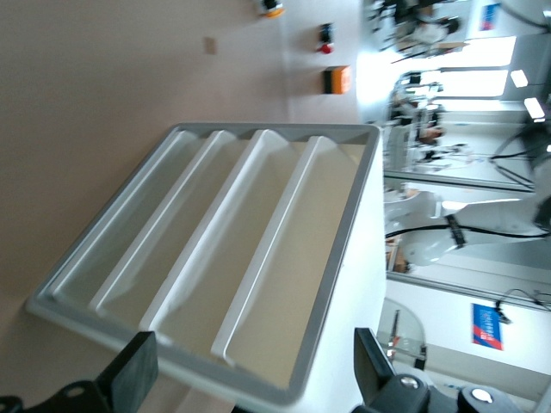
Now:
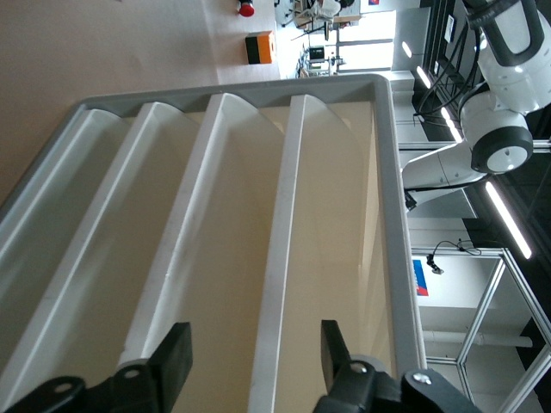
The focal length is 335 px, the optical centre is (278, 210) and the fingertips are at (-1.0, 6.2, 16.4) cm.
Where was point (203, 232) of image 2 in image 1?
[231, 222]
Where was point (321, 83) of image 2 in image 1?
[334, 128]
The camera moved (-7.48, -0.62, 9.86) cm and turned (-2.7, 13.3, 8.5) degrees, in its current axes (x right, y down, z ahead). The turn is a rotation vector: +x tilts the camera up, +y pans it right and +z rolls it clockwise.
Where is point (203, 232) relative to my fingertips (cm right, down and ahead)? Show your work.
In image 1: (231, 222)
Lens distortion: small
Without the rotation = (231, 222) rotated by (2.7, -13.3, -8.5) degrees = (149, 220)
Parallax in x = 149 - 203 = -54 px
Pixels from centre = 149 - 278 = -129 px
Depth = (focal length * move right - pixels from centre * move ahead) / parallax = (335 * (-7.48) - (-129) * 9.86) / (-54) = (-2505.8 - (-1271.94)) / (-54) = -1233.86 / (-54) = 22.8 cm
Right of the camera = (x - centre x) * depth / focal length = (203 - 278) * 22.8 / 335 = -5.1 cm
Down from the camera = (y - centre y) * depth / focal length = (232 - 210) * 22.8 / 335 = 1.5 cm
From the fingertips = (right, down, depth) - fingertips = (-5.1, 1.5, 22.8) - (-1.0, 6.2, 16.4) = (-4.1, -4.7, 6.4) cm
If I closed now, would that point be between the fingertips? no
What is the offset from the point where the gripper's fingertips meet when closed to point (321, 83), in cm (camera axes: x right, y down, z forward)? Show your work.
In image 1: (334, 128)
Lens distortion: small
Without the rotation = (334, 128) rotated by (2.7, -13.3, -8.5) degrees = (242, 110)
Parallax in x = 242 - 321 = -79 px
Pixels from centre = 242 - 278 = -36 px
Depth = (focal length * move right - pixels from centre * move ahead) / parallax = (335 * (-7.48) - (-36) * 9.86) / (-79) = (-2505.8 - (-354.96)) / (-79) = -2150.84 / (-79) = 27.2 cm
Right of the camera = (x - centre x) * depth / focal length = (321 - 278) * 27.2 / 335 = 3.5 cm
Down from the camera = (y - centre y) * depth / focal length = (83 - 210) * 27.2 / 335 = -10.3 cm
From the fingertips = (right, down, depth) - fingertips = (3.5, -10.3, 27.2) - (-1.0, 6.2, 16.4) = (4.5, -16.5, 10.8) cm
If I closed now, would that point be between the fingertips? no
